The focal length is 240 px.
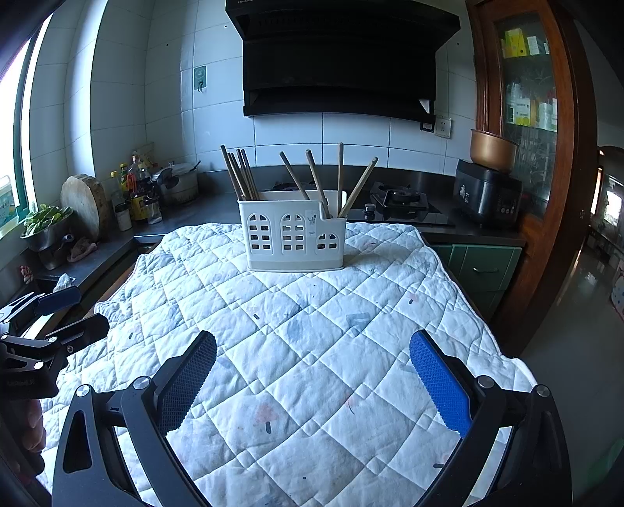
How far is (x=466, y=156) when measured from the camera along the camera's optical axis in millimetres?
1022

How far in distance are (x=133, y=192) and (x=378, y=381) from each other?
1.061 metres

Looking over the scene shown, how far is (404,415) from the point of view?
214 millimetres

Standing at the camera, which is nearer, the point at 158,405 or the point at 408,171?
the point at 158,405

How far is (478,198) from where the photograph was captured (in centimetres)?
74.5

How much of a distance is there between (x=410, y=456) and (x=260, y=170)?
1.193 metres

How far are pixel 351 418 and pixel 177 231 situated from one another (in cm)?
71.0

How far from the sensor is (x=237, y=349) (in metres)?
0.301

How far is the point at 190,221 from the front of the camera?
2.633ft

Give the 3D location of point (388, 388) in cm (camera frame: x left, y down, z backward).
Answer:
(-9.2, 14.5, -24.7)

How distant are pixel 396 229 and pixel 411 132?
714 mm

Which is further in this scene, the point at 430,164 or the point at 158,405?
the point at 430,164

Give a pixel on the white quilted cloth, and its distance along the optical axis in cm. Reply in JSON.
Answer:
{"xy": [312, 371], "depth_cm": 27.4}

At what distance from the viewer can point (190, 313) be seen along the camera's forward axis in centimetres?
35.7

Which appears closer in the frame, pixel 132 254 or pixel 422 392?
pixel 422 392

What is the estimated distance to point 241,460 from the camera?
0.171 m

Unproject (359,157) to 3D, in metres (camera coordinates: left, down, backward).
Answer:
(-0.238, -0.532, -1.079)

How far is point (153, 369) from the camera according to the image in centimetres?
25.6
